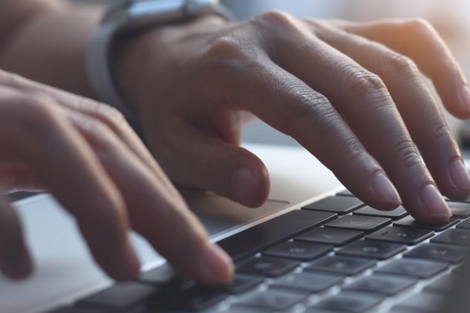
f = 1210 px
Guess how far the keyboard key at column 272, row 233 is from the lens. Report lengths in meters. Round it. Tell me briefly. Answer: About 0.49 m from the camera.
